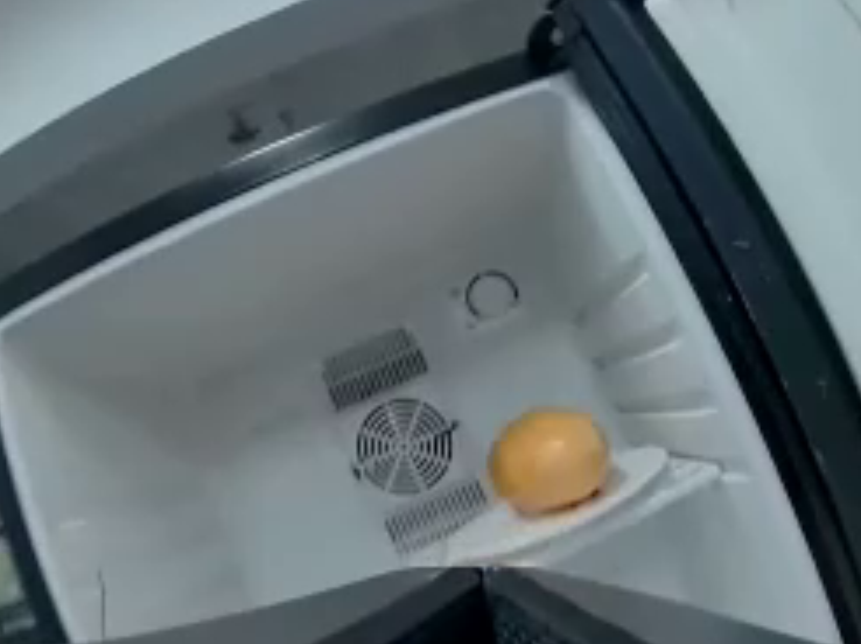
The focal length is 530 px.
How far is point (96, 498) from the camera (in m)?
0.280
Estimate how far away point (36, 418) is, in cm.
25.6
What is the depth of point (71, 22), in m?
1.193
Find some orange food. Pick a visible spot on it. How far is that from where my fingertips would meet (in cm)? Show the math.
Where the fingertips would meet: pixel (451, 565), depth ≈ 10.7 cm
Orange food: pixel (554, 456), depth ≈ 32.2 cm
Ahead = object depth - fingertip depth = 32.2 - 10.7 = 21.5 cm
Right of the fingertips ≈ 5.1 cm
Down from the fingertips ≈ 3.4 cm
Total distance = sqrt(ahead^2 + right^2 + down^2) = sqrt(21.5^2 + 5.1^2 + 3.4^2) = 22.4 cm
